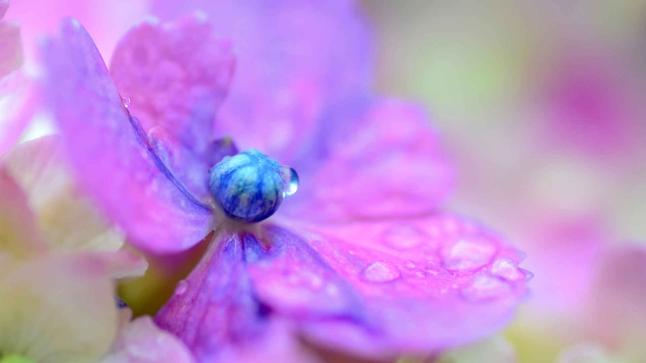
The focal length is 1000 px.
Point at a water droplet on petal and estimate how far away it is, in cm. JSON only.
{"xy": [468, 254], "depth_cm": 5.3}
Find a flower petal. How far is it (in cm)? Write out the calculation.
Pixel: (352, 287)
Edge pixels: (161, 310), (528, 276)
Size in pixels = sqrt((528 - 161)^2 + (310 - 276)^2) = 369 px
True size ≈ 1.7 cm
Depth = focal length * true size / size in pixels = 1000 * 1.7 / 369 = 4.6 cm
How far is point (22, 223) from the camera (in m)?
0.04
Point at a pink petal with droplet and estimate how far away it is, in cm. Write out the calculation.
Pixel: (116, 150)
Edge pixels: (50, 40), (178, 249)
Size in pixels = sqrt((178 - 50)^2 + (249 - 40)^2) = 245 px
True size ≈ 1.1 cm
Depth = focal length * true size / size in pixels = 1000 * 1.1 / 245 = 4.5 cm
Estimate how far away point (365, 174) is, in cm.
6.6
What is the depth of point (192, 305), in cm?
4.7
